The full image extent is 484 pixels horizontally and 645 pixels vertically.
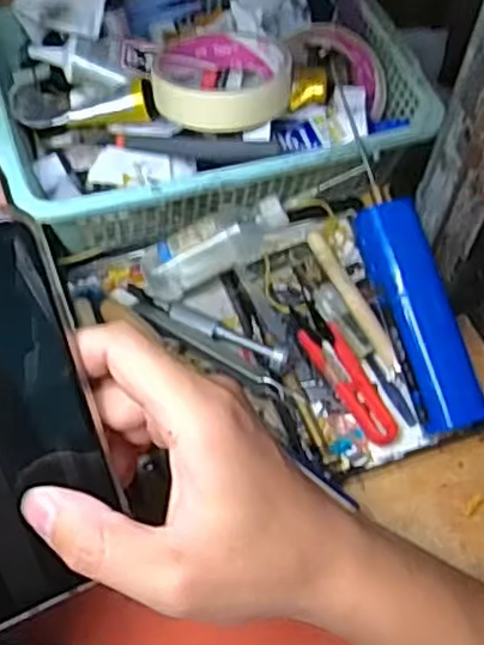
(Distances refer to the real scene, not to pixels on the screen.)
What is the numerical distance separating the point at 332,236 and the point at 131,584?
11.77 inches

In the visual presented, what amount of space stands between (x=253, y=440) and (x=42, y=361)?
3.27 inches

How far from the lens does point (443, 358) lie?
407 millimetres

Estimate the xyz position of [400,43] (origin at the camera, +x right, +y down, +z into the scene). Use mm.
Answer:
(105, -184, 496)

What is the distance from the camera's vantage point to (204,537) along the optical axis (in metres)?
0.26

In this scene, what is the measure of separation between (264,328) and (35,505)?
0.21m

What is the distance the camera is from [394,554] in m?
0.29

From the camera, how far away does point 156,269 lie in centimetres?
45.2

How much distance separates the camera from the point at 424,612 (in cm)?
28.3

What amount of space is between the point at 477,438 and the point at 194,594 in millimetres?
231

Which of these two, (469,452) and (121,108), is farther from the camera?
(121,108)

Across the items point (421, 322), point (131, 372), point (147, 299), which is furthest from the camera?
point (147, 299)

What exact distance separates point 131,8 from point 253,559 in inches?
16.09

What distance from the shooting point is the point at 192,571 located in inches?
10.09

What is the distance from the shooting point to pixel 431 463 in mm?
419

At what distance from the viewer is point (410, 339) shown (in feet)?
1.35

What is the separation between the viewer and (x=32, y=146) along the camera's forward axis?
19.75 inches

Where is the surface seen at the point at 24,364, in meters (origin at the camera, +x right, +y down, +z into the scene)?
(-0.079, 0.015, 0.274)

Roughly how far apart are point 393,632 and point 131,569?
0.338 ft

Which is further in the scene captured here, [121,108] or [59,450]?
[121,108]

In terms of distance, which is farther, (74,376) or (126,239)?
(126,239)

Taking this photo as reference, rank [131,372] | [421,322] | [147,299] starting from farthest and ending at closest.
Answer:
[147,299]
[421,322]
[131,372]

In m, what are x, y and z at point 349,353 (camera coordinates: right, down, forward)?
(0.064, 0.019, 0.444)
